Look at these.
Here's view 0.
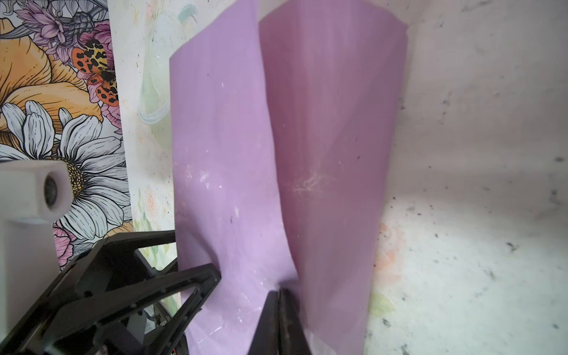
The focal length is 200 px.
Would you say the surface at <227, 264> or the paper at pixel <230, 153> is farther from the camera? The surface at <227, 264>
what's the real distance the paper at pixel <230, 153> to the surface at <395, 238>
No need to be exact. 12 centimeters
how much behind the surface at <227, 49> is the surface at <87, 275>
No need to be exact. 4 centimeters
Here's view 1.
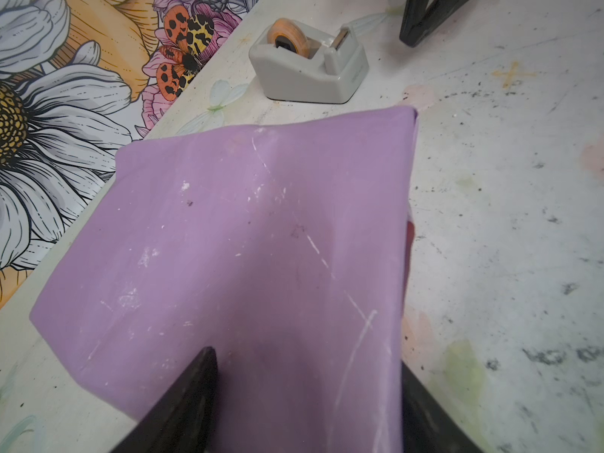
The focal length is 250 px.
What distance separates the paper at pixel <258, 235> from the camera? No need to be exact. 11 centimeters
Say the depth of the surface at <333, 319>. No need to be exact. 8 centimeters
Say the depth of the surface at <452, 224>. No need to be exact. 16 centimeters
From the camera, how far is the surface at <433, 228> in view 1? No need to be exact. 16 centimeters
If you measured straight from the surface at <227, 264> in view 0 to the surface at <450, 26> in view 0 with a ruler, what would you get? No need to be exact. 17 centimeters
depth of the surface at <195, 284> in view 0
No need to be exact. 13 centimeters
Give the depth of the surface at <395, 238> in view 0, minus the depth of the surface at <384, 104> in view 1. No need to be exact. -9 centimeters
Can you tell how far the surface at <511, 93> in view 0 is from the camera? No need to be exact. 9 centimeters
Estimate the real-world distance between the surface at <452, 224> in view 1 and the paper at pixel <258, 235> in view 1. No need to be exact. 12 centimeters
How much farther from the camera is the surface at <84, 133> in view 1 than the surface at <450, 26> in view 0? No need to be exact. 26 centimeters
